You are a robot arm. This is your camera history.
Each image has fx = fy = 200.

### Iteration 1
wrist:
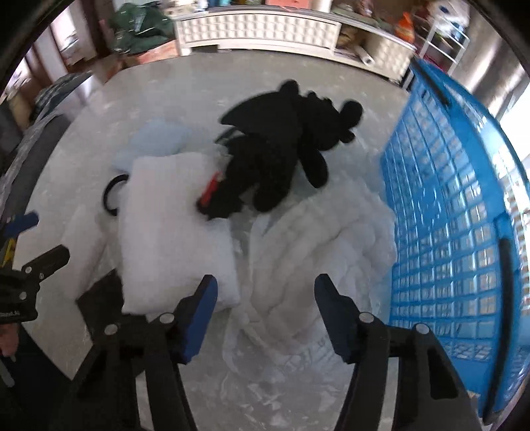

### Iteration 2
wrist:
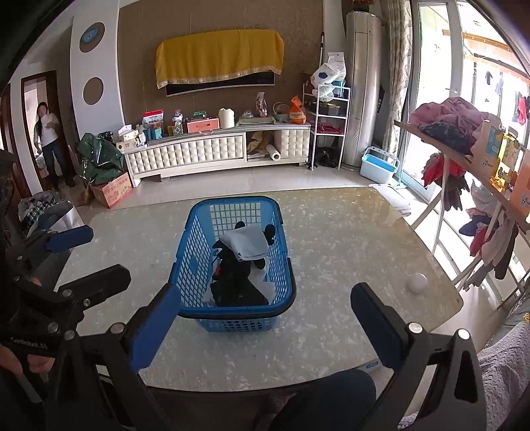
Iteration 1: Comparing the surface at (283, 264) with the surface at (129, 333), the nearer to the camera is the surface at (129, 333).
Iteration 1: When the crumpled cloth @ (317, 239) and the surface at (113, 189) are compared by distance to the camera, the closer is the crumpled cloth @ (317, 239).
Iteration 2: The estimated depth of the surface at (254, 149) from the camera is 190.2 cm.
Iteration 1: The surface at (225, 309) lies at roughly 14.2 cm from the camera.
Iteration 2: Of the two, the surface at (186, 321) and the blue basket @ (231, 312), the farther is the surface at (186, 321).
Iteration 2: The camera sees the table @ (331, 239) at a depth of 52.1 cm.
